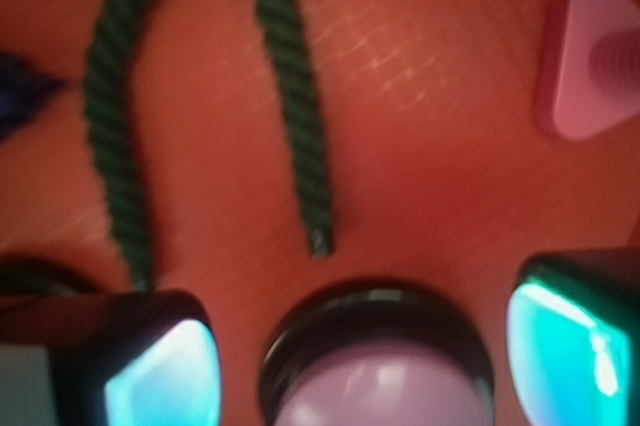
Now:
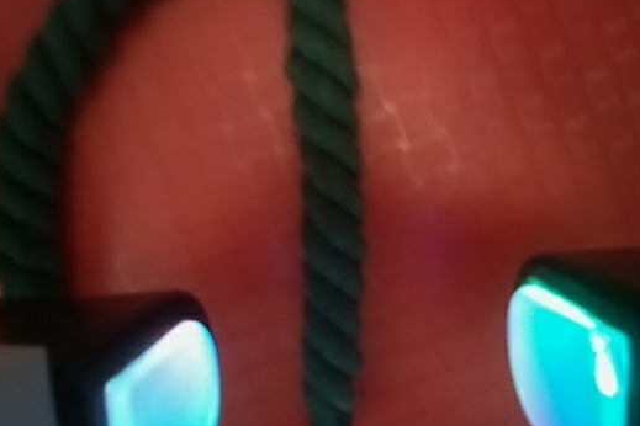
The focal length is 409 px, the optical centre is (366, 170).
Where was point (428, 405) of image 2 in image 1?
[388, 220]
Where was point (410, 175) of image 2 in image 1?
[349, 74]
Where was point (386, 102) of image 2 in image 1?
[326, 29]
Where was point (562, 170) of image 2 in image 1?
[449, 54]
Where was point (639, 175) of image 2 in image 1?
[504, 49]
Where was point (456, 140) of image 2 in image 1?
[375, 46]
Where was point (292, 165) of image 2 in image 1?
[274, 80]
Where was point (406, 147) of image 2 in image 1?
[343, 56]
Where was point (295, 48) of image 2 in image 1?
[259, 5]
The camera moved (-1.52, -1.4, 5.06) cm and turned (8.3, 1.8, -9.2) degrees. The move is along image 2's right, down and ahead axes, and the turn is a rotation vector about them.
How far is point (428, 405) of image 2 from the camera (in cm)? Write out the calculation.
Same point in image 1: (388, 220)
Lens distortion: too large to triangulate
Estimated depth ≈ 8.9 cm
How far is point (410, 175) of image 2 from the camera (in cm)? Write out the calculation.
Same point in image 1: (349, 74)
Lens distortion: small
With the camera's turn undone = (349, 74) rotated by (-8.3, -1.8, 9.2) degrees = (347, 132)
Parallax in x = 347 − 410 = -63 px
Pixels from centre = 347 − 366 = -19 px
Depth = (focal length × move right − pixels from centre × move ahead) / parallax = (409 × (-1.52) − (-19) × 5.06) / (-63) = (-621.68 − (-96.14)) / (-63) = -525.54 / (-63) = 8.3 cm
